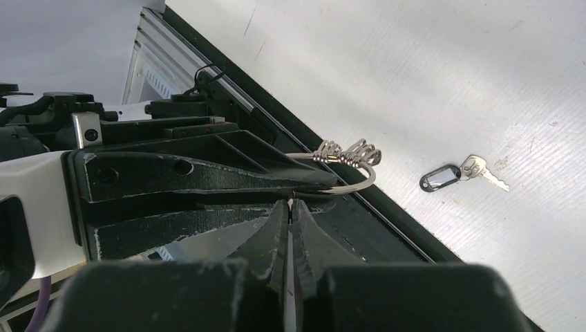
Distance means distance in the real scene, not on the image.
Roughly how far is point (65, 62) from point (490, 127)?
728 mm

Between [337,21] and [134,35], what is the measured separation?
47.5 centimetres

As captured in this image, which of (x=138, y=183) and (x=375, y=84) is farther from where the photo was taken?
(x=375, y=84)

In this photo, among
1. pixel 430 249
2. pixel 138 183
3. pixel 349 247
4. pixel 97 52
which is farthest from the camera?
pixel 97 52

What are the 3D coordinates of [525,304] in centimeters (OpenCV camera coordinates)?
(26.3, 15.4, 33.4)

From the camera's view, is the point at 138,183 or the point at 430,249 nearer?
the point at 138,183

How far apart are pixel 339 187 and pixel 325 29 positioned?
29.7 cm

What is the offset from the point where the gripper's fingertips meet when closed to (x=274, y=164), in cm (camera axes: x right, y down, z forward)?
(-1.0, -2.0, 3.6)

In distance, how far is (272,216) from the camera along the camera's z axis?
118mm

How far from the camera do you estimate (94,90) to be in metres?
0.662

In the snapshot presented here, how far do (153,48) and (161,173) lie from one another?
0.567 metres

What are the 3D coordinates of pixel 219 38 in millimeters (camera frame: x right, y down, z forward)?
(-124, -218, 498)

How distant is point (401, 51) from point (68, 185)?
0.347m

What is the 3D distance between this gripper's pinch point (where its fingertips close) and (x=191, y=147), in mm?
69

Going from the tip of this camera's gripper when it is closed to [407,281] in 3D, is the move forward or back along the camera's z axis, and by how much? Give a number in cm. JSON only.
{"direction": "back", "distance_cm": 11.8}

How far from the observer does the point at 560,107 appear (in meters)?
0.284

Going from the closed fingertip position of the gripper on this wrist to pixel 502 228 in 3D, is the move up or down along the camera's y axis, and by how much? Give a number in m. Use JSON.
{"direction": "down", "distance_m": 0.049}

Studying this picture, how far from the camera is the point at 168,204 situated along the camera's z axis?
15.5 cm

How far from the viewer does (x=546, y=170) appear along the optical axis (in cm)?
29.9

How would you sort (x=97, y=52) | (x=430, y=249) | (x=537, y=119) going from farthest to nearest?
1. (x=97, y=52)
2. (x=430, y=249)
3. (x=537, y=119)

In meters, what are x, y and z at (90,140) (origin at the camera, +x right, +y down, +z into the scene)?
(-0.099, -0.014, 0.144)

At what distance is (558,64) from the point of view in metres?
0.278

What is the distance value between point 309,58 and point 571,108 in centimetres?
29.3

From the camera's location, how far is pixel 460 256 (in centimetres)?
36.2

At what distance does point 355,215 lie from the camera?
0.431 m

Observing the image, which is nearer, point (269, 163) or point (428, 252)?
point (269, 163)

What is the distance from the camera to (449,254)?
37.1cm
